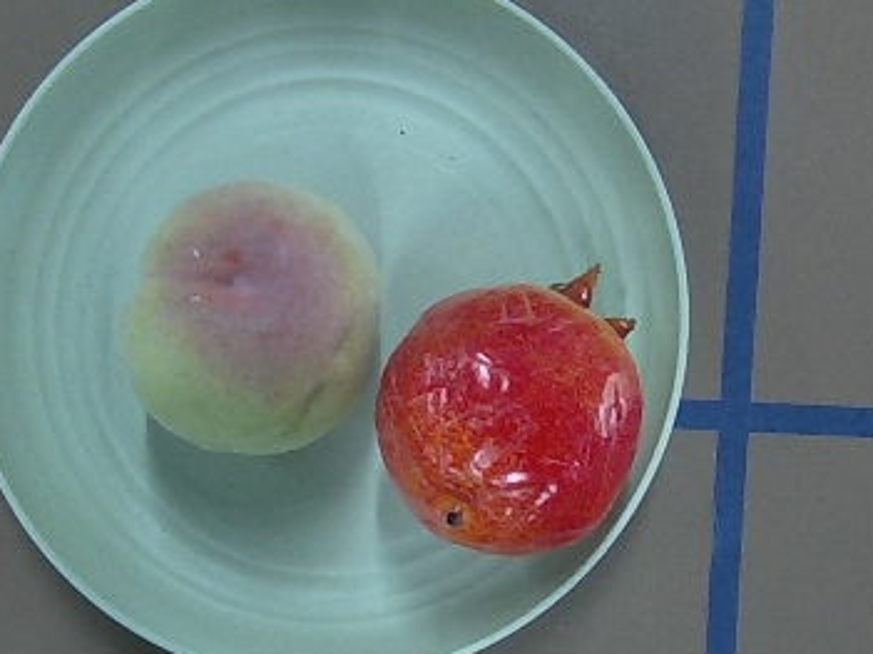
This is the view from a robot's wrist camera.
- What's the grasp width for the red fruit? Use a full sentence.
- For the red fruit, the width is 7.5 cm.
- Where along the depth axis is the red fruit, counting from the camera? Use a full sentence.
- The camera sees the red fruit at a depth of 30.2 cm.
